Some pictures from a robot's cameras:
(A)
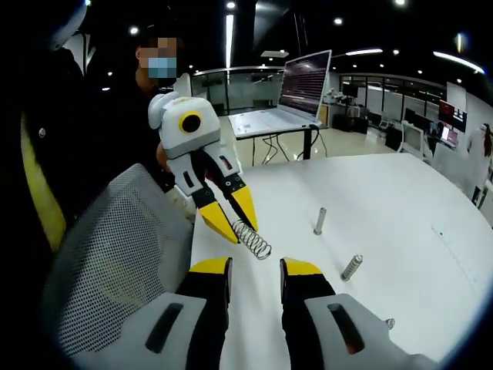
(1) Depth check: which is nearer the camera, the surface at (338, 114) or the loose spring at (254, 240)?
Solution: When the surface at (338, 114) and the loose spring at (254, 240) are compared by distance to the camera, the closer is the loose spring at (254, 240).
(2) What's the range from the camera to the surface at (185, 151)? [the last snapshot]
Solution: Measured from the camera, the surface at (185, 151) is 19.0 cm away.
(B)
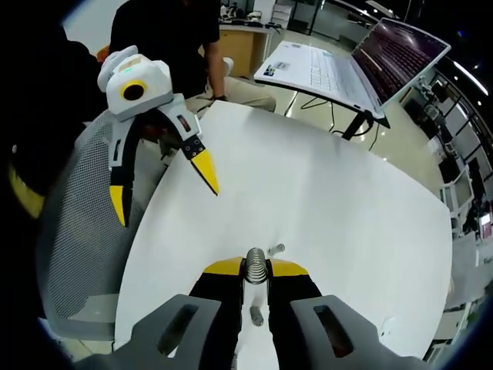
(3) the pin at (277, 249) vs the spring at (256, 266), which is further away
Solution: From the camera's viewpoint, the farther of the pin at (277, 249) and the spring at (256, 266) is the pin.
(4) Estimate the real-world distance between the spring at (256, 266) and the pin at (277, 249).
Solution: The Euclidean distance from the spring at (256, 266) to the pin at (277, 249) measures 10.3 cm.
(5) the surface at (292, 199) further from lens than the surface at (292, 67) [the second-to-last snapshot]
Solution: No.
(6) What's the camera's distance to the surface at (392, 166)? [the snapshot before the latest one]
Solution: The surface at (392, 166) sits 50.9 cm from the camera.
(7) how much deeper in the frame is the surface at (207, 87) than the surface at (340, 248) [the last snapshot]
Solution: Seen from the camera, the surface at (207, 87) lies further off than the surface at (340, 248) by about 39.4 cm.
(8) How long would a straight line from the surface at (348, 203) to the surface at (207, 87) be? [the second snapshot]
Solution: The Euclidean distance from the surface at (348, 203) to the surface at (207, 87) measures 75.3 cm.
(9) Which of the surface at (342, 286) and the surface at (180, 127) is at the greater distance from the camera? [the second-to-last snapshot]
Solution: Between the surface at (342, 286) and the surface at (180, 127), the greater distance from the camera belongs to the surface at (342, 286).
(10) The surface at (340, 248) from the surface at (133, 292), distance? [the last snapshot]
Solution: The surface at (340, 248) and the surface at (133, 292) are 39.3 cm apart.
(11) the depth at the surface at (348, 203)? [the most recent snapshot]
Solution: The surface at (348, 203) appears at a camera distance of 30.4 cm.
